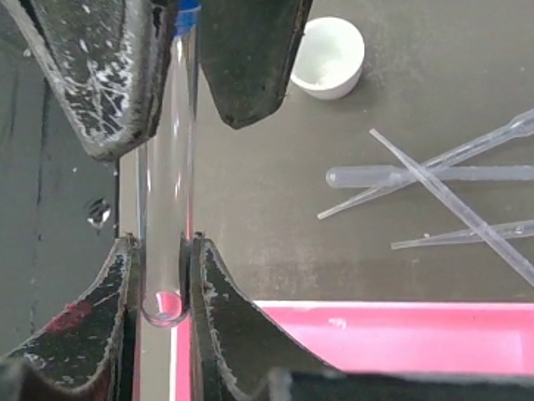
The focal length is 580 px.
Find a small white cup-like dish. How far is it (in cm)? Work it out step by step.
Pixel: (331, 53)
Edges: (318, 98), (342, 19)
Apparent size = √((342 − 318)² + (98 − 19)²) = 83 px
Real size ≈ 4.7 cm
Depth = focal length × real size / apparent size = 580 × 4.7 / 83 = 32.8 cm
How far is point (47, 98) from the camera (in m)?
0.439
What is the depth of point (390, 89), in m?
0.349
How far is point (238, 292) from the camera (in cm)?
10.6
